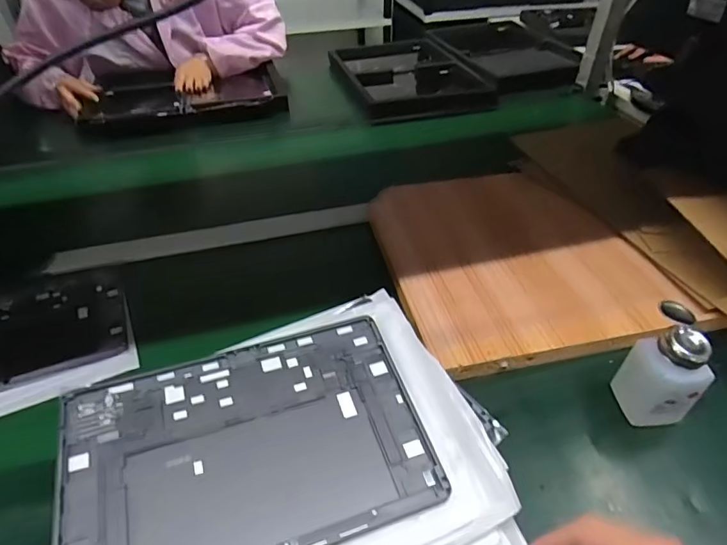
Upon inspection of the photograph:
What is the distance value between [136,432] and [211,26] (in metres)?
1.134

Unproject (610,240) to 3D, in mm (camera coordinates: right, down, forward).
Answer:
(341, -45, 663)

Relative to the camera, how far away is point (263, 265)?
0.706m

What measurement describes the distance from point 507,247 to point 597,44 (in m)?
0.722

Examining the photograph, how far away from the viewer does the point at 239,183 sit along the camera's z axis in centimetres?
108.0

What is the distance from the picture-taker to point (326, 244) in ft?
2.443

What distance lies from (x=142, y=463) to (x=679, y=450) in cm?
47.3

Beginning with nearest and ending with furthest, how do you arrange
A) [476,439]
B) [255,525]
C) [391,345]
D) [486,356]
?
[255,525], [476,439], [391,345], [486,356]

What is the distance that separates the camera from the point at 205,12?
1.174 meters

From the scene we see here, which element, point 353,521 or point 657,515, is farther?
point 657,515

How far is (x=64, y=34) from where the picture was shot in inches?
44.14

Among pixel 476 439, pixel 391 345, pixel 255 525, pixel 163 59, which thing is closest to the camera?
pixel 255 525

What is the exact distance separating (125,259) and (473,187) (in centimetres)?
53.9

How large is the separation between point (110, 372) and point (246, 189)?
646 millimetres

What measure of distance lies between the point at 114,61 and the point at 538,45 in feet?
3.588

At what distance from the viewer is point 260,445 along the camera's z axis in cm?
36.1

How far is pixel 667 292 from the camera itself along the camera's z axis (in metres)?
0.583

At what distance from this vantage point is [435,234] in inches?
26.80

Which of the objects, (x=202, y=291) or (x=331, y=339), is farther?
(x=202, y=291)

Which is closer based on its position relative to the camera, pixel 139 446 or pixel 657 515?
pixel 139 446

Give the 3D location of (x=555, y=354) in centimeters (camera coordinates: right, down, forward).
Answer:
(21.1, 9.0, 52.6)

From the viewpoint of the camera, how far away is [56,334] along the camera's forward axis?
585mm

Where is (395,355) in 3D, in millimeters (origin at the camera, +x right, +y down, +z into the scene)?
(28, 72, 413)
